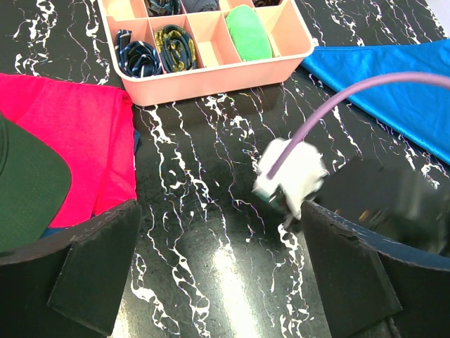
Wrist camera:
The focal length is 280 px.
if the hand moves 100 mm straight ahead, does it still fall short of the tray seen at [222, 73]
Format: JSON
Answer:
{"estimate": true}
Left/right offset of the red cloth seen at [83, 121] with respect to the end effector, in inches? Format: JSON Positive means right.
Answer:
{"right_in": -7.7}
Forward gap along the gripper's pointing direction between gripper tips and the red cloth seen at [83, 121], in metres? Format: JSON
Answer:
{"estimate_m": 0.211}
